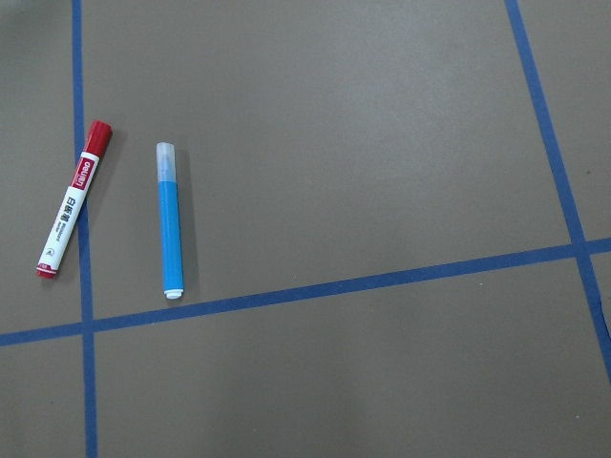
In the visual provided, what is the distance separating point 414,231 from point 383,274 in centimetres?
4.2

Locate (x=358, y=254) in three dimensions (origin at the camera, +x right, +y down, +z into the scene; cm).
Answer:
(4.2, 2.1, 34.9)

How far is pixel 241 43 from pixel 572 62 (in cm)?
28.2

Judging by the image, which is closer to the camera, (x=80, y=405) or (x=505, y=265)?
(x=505, y=265)

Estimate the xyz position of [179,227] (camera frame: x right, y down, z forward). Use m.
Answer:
(-0.106, 0.000, 0.371)

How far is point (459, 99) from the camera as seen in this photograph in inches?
14.30

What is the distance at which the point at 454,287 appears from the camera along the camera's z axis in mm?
334

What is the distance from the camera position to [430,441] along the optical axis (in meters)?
0.32

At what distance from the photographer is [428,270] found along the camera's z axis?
339 mm

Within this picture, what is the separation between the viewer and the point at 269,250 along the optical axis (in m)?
0.36

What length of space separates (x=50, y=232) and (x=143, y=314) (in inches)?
4.69

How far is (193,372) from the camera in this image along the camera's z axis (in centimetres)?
34.8

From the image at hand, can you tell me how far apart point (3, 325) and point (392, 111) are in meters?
0.38

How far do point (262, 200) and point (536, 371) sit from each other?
0.800 ft

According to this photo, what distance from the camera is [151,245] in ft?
1.23

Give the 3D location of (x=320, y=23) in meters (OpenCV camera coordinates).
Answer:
(0.013, -0.184, 0.396)

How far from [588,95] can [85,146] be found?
1.390 feet

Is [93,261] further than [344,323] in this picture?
Yes

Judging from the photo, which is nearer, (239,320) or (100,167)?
(239,320)

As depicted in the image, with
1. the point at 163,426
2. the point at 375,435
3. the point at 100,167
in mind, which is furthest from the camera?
the point at 100,167

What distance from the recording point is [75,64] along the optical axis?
0.42m

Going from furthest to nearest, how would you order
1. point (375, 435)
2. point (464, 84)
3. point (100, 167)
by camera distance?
point (100, 167), point (464, 84), point (375, 435)

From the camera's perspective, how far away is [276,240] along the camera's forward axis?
36.1 cm
